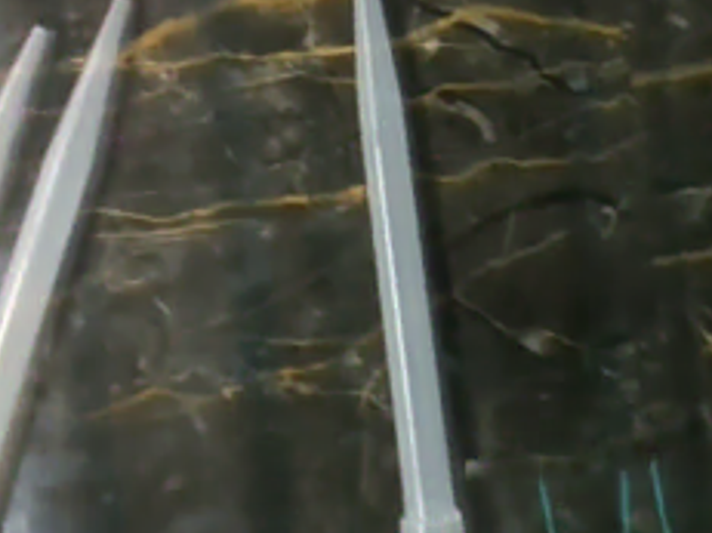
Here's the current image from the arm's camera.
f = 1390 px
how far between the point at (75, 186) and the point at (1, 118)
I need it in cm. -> Around 2.3 centimeters, point to point.
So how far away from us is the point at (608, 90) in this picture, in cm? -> The point at (608, 90) sits about 30.7 centimeters away.
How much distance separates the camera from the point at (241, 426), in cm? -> Close to 32.9 centimeters.
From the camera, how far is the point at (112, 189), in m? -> The depth is 0.328 meters.
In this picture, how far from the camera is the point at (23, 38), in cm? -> Approximately 32.9 centimeters.
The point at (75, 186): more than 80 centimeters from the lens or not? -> no
